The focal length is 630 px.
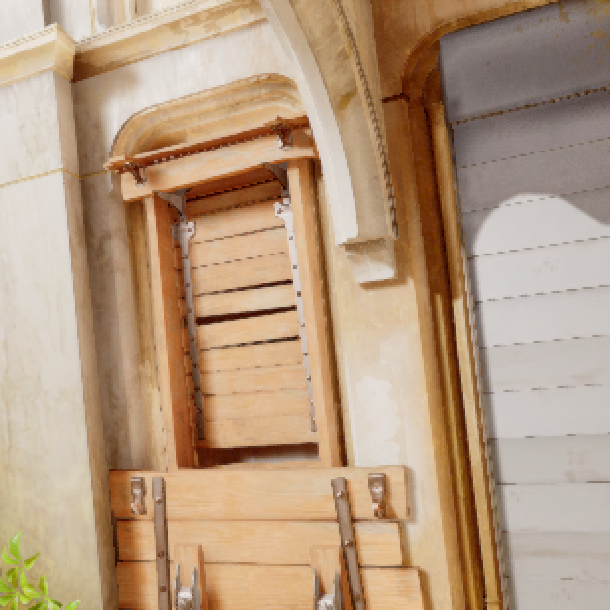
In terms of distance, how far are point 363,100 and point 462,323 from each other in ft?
4.67

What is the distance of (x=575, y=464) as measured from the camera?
11.5ft

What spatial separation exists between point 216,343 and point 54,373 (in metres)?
1.18

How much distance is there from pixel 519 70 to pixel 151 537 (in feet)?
12.8

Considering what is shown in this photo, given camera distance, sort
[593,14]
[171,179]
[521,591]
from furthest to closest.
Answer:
[171,179] > [521,591] > [593,14]

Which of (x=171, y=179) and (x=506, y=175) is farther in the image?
(x=171, y=179)

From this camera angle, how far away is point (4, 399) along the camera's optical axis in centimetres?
495

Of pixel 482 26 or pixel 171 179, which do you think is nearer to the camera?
pixel 482 26

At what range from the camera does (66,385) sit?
4.68 m

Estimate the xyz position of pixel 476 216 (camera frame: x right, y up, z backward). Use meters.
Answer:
(1.06, 0.54, -3.78)

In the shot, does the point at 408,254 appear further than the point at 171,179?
No

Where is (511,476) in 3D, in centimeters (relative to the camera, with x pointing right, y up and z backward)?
(125, -102, -367)

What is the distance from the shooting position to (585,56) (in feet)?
11.2

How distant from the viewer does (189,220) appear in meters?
4.75

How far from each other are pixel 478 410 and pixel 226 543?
1908 mm

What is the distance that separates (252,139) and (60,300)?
70.6 inches

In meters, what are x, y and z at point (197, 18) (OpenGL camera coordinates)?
(-0.70, 1.92, -4.37)

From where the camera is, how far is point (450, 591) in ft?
12.0

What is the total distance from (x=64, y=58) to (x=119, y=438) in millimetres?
2769

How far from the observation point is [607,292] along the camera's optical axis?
3439mm

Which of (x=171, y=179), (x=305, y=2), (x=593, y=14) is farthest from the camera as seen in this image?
(x=171, y=179)

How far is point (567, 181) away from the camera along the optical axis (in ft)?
11.6

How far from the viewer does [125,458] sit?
4.74 m
